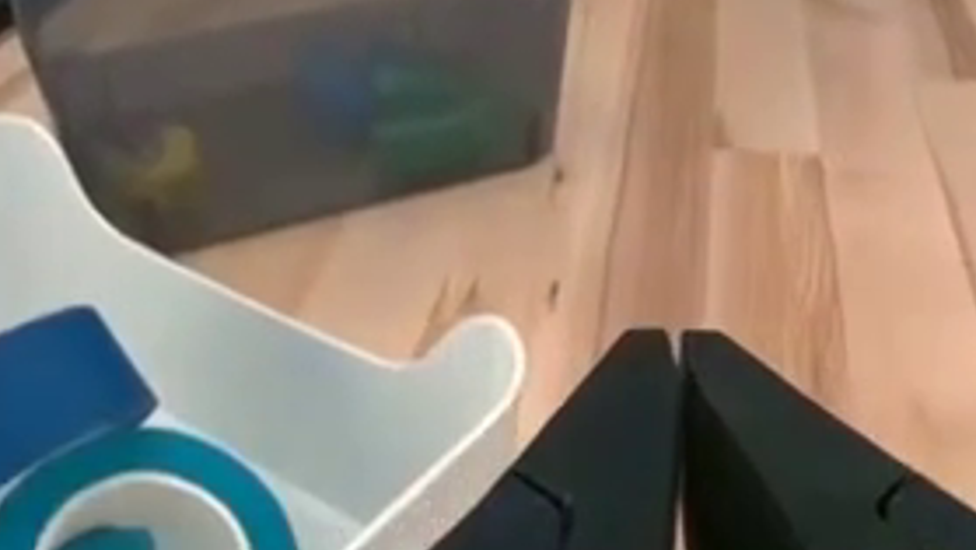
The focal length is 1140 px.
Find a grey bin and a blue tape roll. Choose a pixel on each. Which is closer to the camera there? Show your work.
Grey bin: pixel (274, 92), depth: about 37.8 cm
Blue tape roll: pixel (43, 390), depth: about 22.7 cm
Depths: 22.7 < 37.8
Answer: blue tape roll
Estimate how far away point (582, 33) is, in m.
0.568
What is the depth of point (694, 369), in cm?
9.5
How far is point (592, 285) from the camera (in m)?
0.381
